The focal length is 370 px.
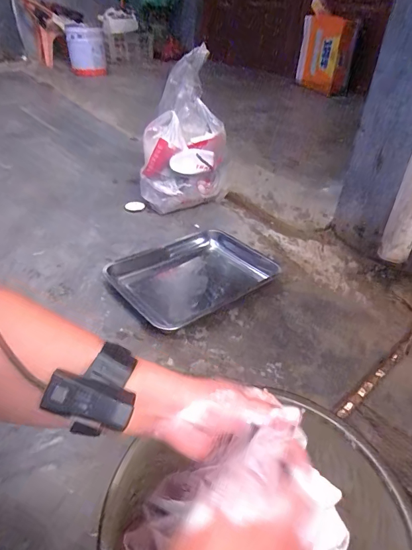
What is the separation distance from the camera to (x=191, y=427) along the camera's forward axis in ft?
1.176

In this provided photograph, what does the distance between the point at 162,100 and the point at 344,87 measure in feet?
4.801

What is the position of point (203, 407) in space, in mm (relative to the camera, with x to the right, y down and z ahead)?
(-3, 126, 353)

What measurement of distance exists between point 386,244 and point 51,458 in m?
0.863

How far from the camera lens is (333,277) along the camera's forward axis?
98.3cm

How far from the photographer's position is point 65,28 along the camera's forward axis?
2.281 meters

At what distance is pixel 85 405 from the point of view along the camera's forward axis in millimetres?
291

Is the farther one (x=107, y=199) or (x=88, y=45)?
(x=88, y=45)

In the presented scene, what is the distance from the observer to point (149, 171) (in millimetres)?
1131

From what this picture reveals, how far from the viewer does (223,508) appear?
0.856ft

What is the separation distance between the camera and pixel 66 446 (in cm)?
58.8

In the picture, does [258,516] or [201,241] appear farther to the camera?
[201,241]

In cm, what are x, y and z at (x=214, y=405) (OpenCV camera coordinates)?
(0.8, 12.4, 35.5)

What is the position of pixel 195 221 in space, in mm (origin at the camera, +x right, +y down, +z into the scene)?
(-36, -174, 1214)

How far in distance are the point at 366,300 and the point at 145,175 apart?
72.0cm

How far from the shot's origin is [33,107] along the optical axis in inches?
79.39

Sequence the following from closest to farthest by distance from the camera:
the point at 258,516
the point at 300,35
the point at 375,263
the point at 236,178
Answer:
the point at 258,516 → the point at 375,263 → the point at 236,178 → the point at 300,35

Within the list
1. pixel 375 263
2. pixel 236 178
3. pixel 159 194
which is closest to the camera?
pixel 375 263

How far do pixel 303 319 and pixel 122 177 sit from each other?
2.883 feet

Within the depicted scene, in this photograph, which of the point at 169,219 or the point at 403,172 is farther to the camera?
the point at 169,219

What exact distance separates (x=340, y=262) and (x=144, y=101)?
1.477m

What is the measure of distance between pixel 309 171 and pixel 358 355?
0.801m

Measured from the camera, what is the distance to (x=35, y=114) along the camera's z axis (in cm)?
193.4
